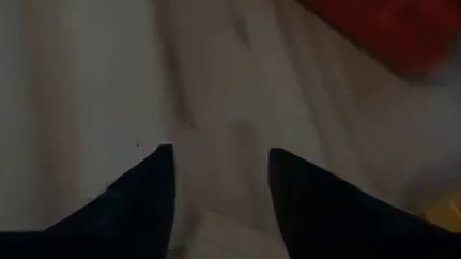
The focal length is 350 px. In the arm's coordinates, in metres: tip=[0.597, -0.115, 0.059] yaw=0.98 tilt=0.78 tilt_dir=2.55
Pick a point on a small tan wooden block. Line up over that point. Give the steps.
Small tan wooden block: at (229, 234)
Spot straight below the gripper: (214, 192)
Gap right in the picture ≈ 0.006 m
Gap up in the picture ≈ -0.019 m
Picture right, in the arm's axes = (cos(yaw), sin(yaw)) = (cos(0.98), sin(0.98)) = (0.557, 0.830)
Picture up, in the arm's axes = (-sin(yaw), cos(yaw)) = (-0.830, 0.557)
Move = gap right × picture right + gap up × picture up = 0.006 × (0.557, 0.830) + (-0.019) × (-0.830, 0.557) = (0.019, -0.006) m
Target = tip + move = (0.597, -0.115) + (0.019, -0.006) = (0.616, -0.121) m
Length of the move = √(0.019² + (-0.006)²) = 0.01992 m
Lined up before moving (within 0.02 m)? 0.01992 < 0.02, so yes
